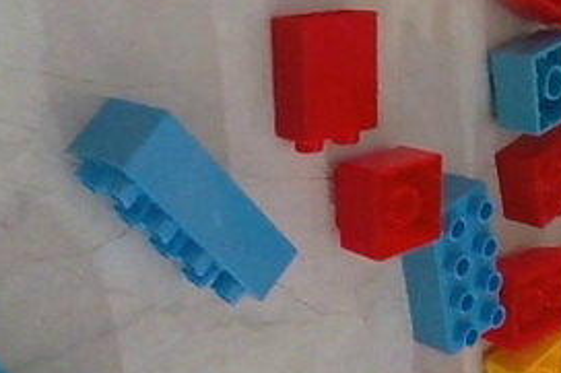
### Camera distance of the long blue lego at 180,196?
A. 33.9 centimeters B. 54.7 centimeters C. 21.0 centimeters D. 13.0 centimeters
C.

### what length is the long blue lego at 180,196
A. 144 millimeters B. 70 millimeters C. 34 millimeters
B.

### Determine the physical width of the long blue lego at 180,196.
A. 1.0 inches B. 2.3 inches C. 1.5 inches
A.

